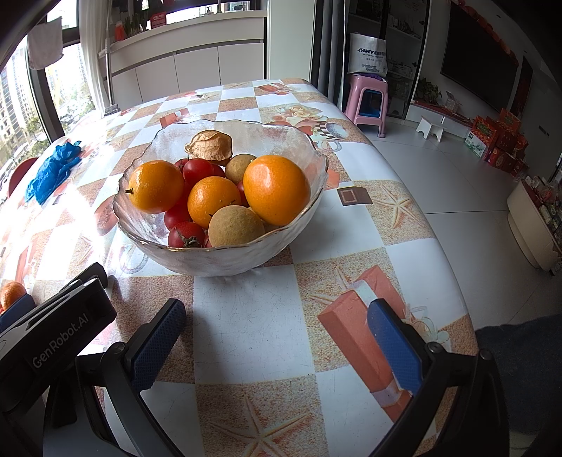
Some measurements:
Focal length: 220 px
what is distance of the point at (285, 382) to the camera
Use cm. 9.1cm
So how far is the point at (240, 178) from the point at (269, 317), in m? 0.092m
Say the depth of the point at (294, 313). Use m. 0.113m
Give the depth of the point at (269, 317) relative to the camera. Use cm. 11.1cm
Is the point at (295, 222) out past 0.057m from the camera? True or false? True
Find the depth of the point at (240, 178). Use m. 0.142m
